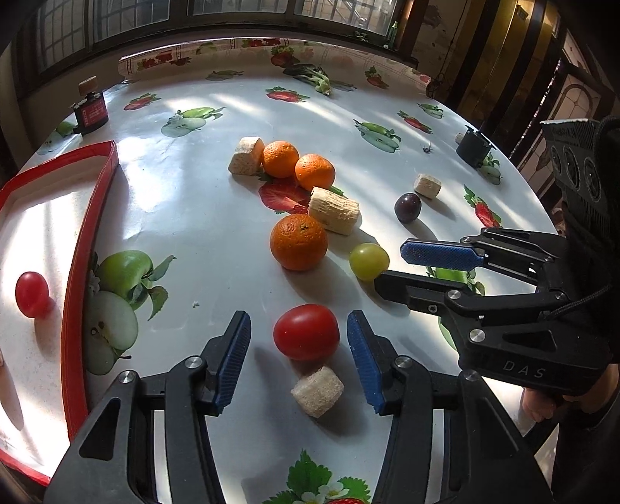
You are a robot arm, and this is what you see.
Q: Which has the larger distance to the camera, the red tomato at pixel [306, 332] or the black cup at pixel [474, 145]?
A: Between the black cup at pixel [474, 145] and the red tomato at pixel [306, 332], the one that lies farther from the camera is the black cup.
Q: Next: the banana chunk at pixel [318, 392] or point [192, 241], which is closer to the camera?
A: In the comparison between the banana chunk at pixel [318, 392] and point [192, 241], the closer to the camera is the banana chunk at pixel [318, 392].
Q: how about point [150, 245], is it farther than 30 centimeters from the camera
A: no
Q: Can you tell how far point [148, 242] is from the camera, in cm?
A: From where the picture was taken, point [148, 242] is about 15.1 centimeters away.
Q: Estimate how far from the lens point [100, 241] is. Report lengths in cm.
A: The depth at point [100, 241] is 14.3 centimeters.
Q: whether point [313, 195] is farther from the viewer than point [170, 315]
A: yes
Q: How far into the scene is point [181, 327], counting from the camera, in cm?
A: The depth of point [181, 327] is 12.5 centimeters.
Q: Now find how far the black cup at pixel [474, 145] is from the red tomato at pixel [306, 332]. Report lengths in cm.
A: The black cup at pixel [474, 145] lies at a distance from the red tomato at pixel [306, 332] of about 44.2 centimeters.
